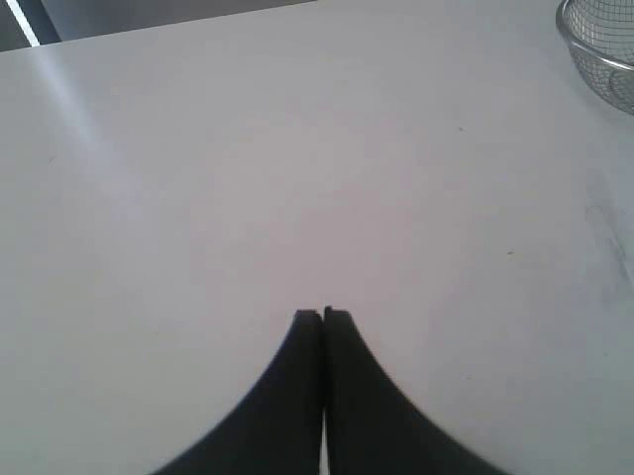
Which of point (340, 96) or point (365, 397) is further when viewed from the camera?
point (340, 96)

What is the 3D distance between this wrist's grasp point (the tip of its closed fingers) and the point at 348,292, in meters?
0.167

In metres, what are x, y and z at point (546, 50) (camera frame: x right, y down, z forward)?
(0.224, -0.160, 0.479)

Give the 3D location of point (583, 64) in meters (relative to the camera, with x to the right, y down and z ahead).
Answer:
(0.198, -0.112, 0.364)

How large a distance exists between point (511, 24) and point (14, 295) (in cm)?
52.6

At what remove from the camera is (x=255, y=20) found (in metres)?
0.637

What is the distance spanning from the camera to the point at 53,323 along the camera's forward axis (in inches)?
11.55

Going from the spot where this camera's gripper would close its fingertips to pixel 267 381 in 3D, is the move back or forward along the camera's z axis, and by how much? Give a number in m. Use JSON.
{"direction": "back", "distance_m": 0.035}

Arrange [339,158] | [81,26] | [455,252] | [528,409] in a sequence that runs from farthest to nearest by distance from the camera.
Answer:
1. [81,26]
2. [339,158]
3. [455,252]
4. [528,409]

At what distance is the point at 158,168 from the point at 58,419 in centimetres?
21.4

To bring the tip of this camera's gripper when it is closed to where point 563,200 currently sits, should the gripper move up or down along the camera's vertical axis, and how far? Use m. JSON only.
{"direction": "up", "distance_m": 0.042}

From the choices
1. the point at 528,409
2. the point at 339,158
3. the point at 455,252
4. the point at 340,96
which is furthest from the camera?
the point at 340,96

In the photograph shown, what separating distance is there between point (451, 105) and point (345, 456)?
0.400 meters

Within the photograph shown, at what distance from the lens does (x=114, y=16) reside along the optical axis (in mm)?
1030

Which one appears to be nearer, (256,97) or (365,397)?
(365,397)

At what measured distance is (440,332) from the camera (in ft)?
0.845

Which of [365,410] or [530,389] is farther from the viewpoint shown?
[530,389]

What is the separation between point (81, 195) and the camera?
39.0 centimetres

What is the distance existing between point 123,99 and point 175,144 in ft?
0.413

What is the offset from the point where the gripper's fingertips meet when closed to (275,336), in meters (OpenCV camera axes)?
(-0.023, 0.035, 0.147)

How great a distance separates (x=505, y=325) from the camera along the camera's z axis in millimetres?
257

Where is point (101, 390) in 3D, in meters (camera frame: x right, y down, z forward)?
(-0.111, 0.091, 0.255)

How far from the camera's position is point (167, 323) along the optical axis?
0.928 feet

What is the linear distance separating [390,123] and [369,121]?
19mm

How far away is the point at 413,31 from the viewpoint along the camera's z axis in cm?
55.1

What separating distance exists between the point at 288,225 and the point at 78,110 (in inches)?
11.97

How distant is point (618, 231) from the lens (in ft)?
0.971
